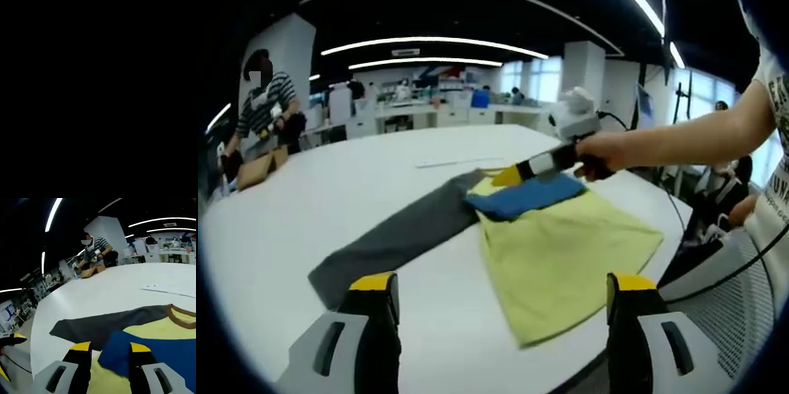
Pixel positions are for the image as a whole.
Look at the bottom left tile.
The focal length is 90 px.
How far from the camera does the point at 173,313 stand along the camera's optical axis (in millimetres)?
161

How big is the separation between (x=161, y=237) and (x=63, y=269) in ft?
19.85

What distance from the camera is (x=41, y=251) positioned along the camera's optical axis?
309.3 cm

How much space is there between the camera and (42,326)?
16.10 inches

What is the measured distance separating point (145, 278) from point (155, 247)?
1.97 m

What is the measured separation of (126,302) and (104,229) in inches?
119.08

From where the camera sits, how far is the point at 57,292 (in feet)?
3.72

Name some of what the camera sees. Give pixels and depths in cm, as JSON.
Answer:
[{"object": "white table", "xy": [108, 294], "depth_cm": 42.8}]

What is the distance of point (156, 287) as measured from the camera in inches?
11.95

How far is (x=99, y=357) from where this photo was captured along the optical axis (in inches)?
5.46

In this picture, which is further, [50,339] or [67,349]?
[50,339]

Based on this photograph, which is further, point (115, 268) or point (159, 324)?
point (115, 268)

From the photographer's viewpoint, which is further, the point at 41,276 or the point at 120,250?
the point at 41,276

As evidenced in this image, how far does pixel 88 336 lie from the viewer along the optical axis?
22.4cm

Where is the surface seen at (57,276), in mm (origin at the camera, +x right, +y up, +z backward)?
(-2489, 1216, -4744)

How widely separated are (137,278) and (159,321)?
1.205 ft

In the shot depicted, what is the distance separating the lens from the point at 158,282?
33.6 cm

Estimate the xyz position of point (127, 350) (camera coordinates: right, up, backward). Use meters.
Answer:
(0.053, -0.104, -0.134)
